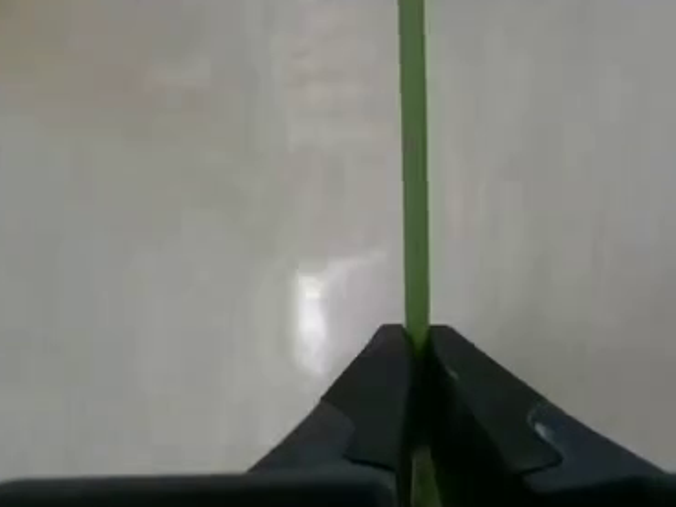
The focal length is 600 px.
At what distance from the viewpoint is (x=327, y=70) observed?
200 millimetres

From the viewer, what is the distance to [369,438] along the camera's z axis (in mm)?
66

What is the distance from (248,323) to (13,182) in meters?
0.10

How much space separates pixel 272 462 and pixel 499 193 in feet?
0.46

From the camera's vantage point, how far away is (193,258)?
0.662ft

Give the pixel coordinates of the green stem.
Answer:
[411,310]

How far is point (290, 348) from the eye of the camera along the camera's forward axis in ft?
0.62

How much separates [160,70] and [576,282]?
0.16m

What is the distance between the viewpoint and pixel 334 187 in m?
0.19

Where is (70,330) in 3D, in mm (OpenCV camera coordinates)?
(-92, 27, 208)

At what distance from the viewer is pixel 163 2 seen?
0.713ft

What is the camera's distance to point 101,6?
0.22 m

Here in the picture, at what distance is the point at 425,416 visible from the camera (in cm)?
9.1

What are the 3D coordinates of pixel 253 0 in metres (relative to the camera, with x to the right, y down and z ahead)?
(-0.030, -0.089, 0.210)

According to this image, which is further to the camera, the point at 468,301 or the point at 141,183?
the point at 141,183

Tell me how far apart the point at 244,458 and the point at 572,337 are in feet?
0.35

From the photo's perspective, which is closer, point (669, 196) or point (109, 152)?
point (669, 196)
